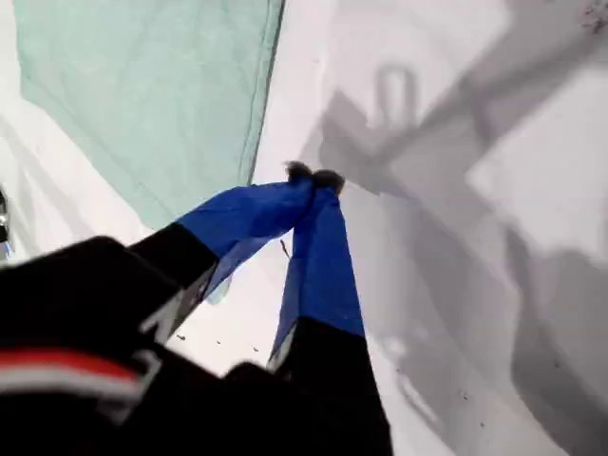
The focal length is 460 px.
**Question:** From the camera, how far is point x=349, y=187?
1: 3.0 centimetres
2: 5.8 centimetres
3: 20.7 centimetres
4: 10.9 centimetres
**Answer:** 3

